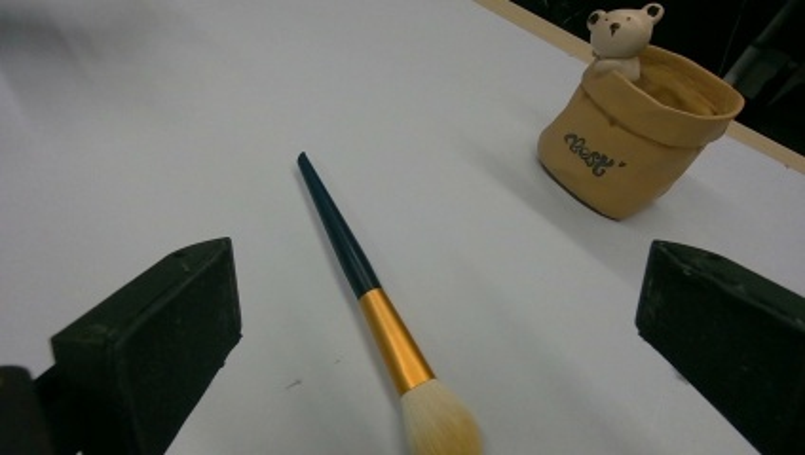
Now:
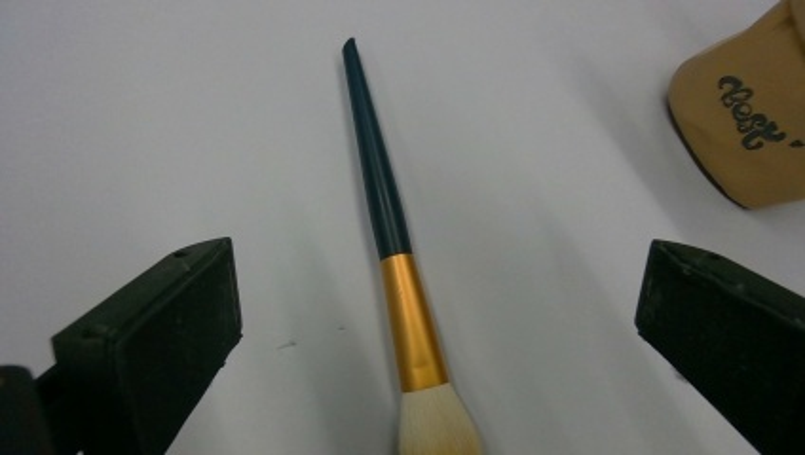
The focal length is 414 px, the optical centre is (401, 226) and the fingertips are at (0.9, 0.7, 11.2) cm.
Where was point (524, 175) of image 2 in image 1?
[454, 224]
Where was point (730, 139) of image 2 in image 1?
[585, 172]
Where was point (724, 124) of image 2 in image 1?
[578, 163]
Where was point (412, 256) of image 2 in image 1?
[383, 290]
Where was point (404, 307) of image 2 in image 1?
[385, 328]
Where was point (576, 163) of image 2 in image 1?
[490, 211]
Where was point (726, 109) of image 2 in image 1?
[575, 154]
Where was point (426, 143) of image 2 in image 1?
[373, 213]
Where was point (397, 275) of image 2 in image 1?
[374, 305]
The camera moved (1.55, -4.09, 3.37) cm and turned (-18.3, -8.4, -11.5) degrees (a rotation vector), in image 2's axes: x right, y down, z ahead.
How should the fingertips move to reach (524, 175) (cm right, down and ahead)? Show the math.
Same point in image 1: (454, 224)
Lens distortion: small
Without the rotation = (454, 224) rotated by (18.3, 8.4, 11.5) degrees = (535, 104)
Parallax in y = 104 − 175 = -71 px
Pixels from centre = 104 − 226 = -122 px
Depth = (focal length × move down − pixels from centre × move ahead) / parallax = (414 × (-4.09) − (-122) × 3.37) / (-71) = (-1693.26 − (-411.14)) / (-71) = -1282.12 / (-71) = 18.1 cm
Right of the camera = (x − centre x) × depth / focal length = (524 − 401) × 18.1 / 414 = 5.4 cm
Down from the camera = (y − centre y) × depth / focal length = (175 − 226) × 18.1 / 414 = -2.2 cm
Offset = (right, down, depth) − fingertips = (5.4, -2.2, 18.1) − (0.9, 0.7, 11.2) = (4.5, -2.9, 6.9) cm
Between the fingers? no
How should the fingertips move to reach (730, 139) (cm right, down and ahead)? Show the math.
Same point in image 1: (585, 172)
Lens distortion: small
Without the rotation = (585, 172) rotated by (18.3, 8.4, 11.5) degrees = (708, 69)
Parallax in y = 69 − 139 = -70 px
Pixels from centre = 69 − 226 = -157 px
Depth = (focal length × move down − pixels from centre × move ahead) / parallax = (414 × (-4.09) − (-157) × 3.37) / (-70) = (-1693.26 − (-529.09)) / (-70) = -1164.17 / (-70) = 16.6 cm
Right of the camera ≈ 13.3 cm
Down from the camera ≈ -3.6 cm
Offset = (right, down, depth) − fingertips = (13.3, -3.6, 16.6) − (0.9, 0.7, 11.2) = (12.4, -4.3, 5.4) cm
Between the fingers? no
